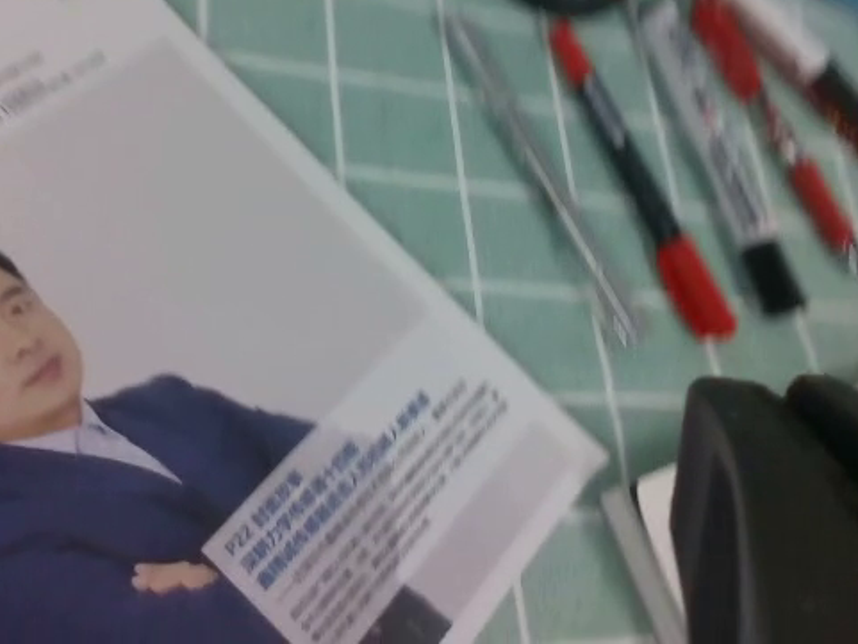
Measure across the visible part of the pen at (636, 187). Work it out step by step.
Real size ≈ 13.2 cm
Opposite edges: (551, 30), (717, 335)
Size in the image = √((717 - 551)² + (335 - 30)²) = 347 px
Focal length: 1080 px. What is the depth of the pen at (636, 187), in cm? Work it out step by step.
Depth = focal length × real size / size in the image = 1080 × 13.2 / 347 = 41.1 cm
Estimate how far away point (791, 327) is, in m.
0.41
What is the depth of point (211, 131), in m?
0.35
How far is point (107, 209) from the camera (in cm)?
32.4
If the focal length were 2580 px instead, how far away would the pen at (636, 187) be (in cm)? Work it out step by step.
Depth = focal length × real size / size in the image = 2580 × 13.2 / 347 = 98.1 cm
